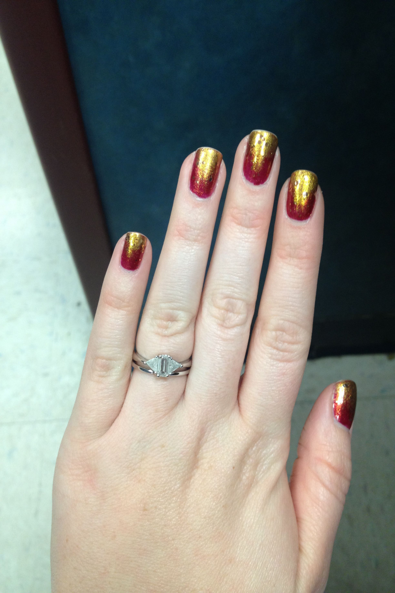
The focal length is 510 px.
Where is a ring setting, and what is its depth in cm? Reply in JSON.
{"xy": [161, 365], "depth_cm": 15.0}
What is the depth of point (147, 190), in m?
0.196
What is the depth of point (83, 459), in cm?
15.0
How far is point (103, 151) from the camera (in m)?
0.183
